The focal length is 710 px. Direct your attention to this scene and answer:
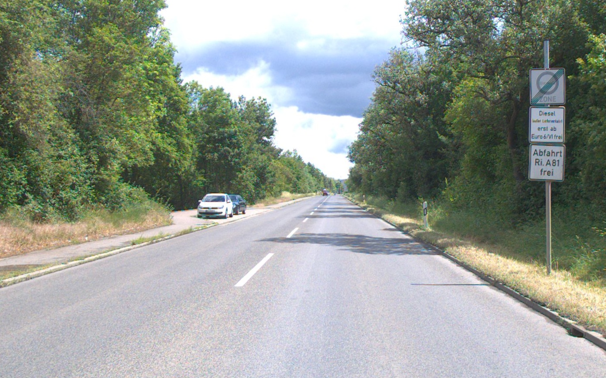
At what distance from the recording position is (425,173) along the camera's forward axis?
138 feet

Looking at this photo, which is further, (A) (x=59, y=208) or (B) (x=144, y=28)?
(B) (x=144, y=28)

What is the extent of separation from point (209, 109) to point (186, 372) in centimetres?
7506

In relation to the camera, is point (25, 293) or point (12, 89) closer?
point (25, 293)

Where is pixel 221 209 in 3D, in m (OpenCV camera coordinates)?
(-4.88, 1.20, 43.57)

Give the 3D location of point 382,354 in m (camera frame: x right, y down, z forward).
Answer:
(0.76, 1.49, 6.67)

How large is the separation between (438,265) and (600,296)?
5.91 metres

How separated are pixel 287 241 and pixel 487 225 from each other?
8538mm

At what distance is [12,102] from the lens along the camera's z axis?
62.0 feet

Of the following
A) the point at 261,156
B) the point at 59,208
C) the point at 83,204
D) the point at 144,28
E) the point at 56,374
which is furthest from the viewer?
the point at 261,156

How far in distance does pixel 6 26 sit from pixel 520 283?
48.0ft

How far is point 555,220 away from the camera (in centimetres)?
2008

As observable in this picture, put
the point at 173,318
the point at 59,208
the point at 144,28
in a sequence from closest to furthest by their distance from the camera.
the point at 173,318 < the point at 59,208 < the point at 144,28

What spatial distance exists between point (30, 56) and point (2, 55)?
3.24 ft

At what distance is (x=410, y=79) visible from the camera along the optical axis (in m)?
44.1

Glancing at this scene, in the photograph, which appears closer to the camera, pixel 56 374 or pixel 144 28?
pixel 56 374

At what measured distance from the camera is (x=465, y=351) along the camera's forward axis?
268 inches

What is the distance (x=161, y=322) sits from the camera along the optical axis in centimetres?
835

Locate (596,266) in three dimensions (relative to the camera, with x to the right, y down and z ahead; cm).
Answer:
(543, 137, 1278)

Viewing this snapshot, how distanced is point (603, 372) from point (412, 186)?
47.8 meters

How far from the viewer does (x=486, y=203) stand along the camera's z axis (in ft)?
95.8

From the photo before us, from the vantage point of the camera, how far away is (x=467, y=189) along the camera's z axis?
3287cm

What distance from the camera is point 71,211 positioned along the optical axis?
26.5 m
